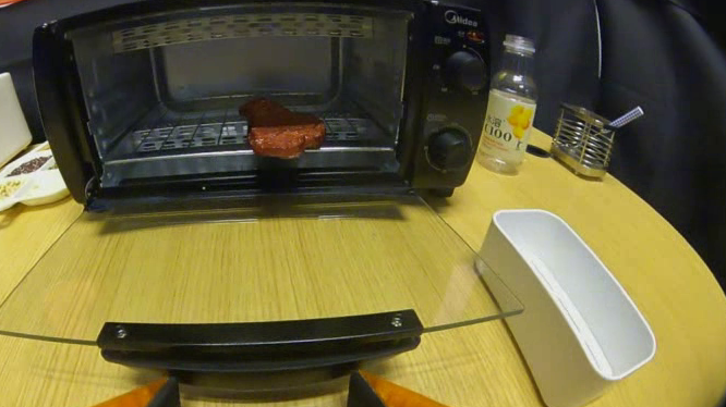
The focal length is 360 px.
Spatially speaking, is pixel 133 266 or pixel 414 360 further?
pixel 133 266

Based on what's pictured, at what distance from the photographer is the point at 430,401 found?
11.4 cm

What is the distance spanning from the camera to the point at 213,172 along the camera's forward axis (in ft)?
0.84

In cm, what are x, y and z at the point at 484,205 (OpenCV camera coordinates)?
(12.1, -0.1, 32.9)

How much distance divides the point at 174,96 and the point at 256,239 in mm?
306

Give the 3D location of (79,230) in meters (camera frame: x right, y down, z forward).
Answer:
(-0.240, 0.020, 0.225)

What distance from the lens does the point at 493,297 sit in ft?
0.69

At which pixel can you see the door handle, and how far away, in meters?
(262,338), 0.119 meters

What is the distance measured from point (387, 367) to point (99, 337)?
5.49 inches

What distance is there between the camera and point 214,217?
0.27 m

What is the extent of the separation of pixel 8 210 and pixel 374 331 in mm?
403

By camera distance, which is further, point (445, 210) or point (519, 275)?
point (445, 210)

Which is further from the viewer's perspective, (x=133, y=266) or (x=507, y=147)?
(x=507, y=147)

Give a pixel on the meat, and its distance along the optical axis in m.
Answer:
(282, 130), 0.263 m

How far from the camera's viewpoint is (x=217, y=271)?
209mm

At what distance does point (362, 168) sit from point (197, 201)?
138 mm

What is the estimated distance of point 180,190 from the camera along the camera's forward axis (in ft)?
0.81

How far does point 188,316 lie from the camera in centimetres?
17.2

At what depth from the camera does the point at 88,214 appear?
0.808ft
